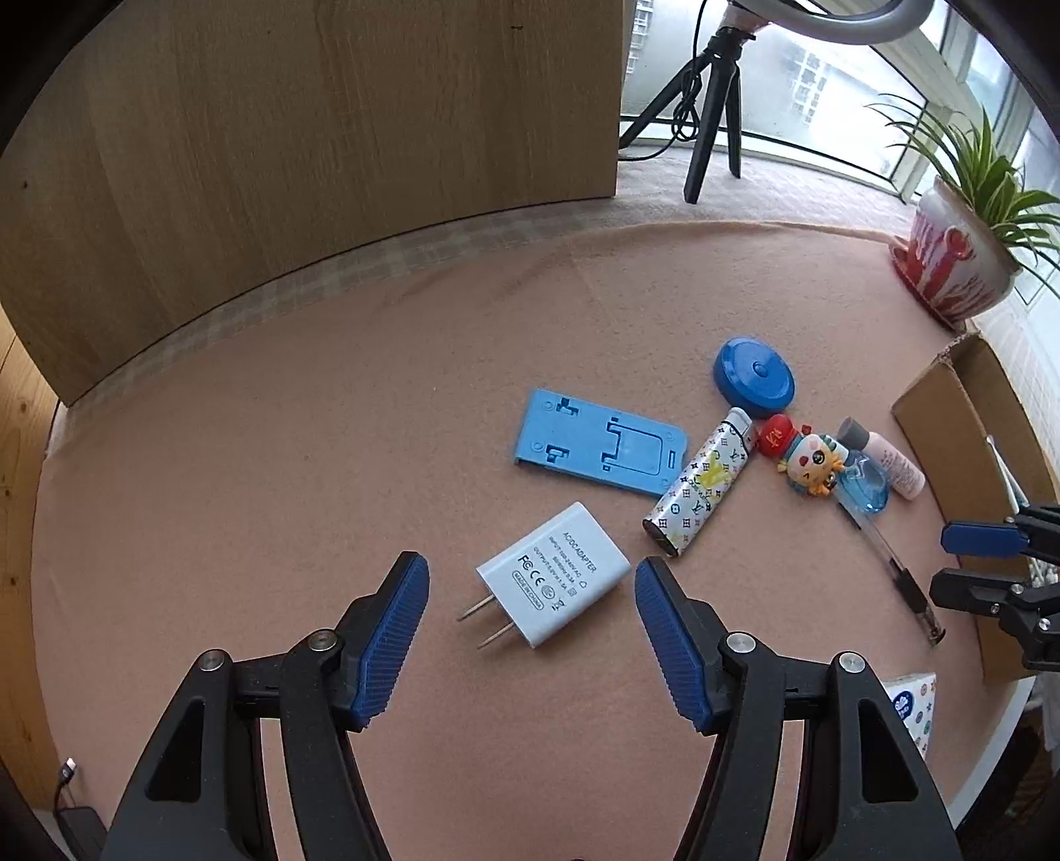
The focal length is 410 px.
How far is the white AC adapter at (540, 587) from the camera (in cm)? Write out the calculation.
True size ~ 3.4 cm
Endpoints: (509, 546), (567, 623)
Size in the image = sqrt((567 - 509)**2 + (623 - 546)**2) = 96 px
Distance = focal length * true size / size in the image = 410 * 3.4 / 96 = 14.5 cm
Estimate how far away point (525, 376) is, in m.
0.201
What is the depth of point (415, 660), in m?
0.141
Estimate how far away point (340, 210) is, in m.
0.223
